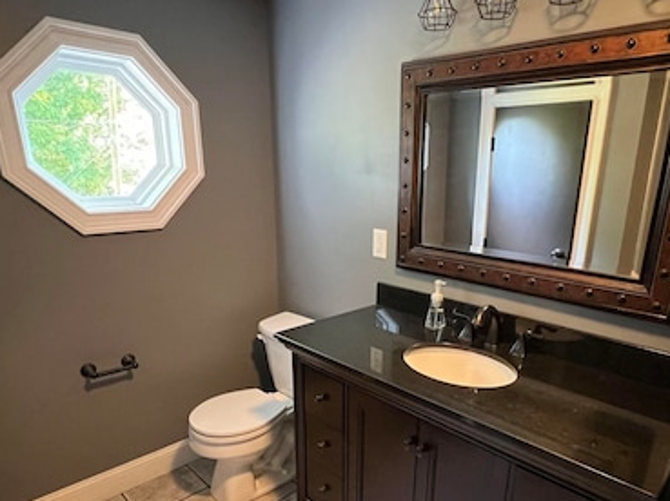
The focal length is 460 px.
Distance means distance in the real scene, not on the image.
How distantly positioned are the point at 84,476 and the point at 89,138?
4.76 feet

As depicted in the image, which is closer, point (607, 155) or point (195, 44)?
point (607, 155)

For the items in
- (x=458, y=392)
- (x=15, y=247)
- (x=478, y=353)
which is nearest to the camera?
(x=458, y=392)

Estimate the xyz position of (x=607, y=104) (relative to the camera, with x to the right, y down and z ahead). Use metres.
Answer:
(0.78, -0.41, 1.31)

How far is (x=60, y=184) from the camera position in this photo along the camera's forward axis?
1.89m

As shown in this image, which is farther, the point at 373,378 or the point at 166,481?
the point at 166,481

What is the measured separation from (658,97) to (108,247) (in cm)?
198

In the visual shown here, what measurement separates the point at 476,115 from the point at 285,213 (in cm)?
112

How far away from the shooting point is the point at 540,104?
4.76 ft

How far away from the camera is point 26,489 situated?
1860mm

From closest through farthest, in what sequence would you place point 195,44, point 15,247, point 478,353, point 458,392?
point 458,392 → point 478,353 → point 15,247 → point 195,44

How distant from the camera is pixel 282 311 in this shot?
2.53m

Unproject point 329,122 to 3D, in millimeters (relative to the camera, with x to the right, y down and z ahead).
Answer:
(-9, -542, 2118)

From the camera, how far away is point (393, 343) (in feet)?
5.10

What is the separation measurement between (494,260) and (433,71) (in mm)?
696

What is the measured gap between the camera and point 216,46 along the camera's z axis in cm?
220

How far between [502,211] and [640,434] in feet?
2.71

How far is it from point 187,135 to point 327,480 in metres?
1.56

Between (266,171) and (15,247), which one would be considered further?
(266,171)

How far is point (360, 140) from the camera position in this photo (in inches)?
78.8

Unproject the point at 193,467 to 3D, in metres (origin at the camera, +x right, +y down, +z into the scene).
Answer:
(-0.71, 1.12, 2.27)

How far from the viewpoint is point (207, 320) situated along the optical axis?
230 centimetres

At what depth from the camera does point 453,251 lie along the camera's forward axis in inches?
67.3
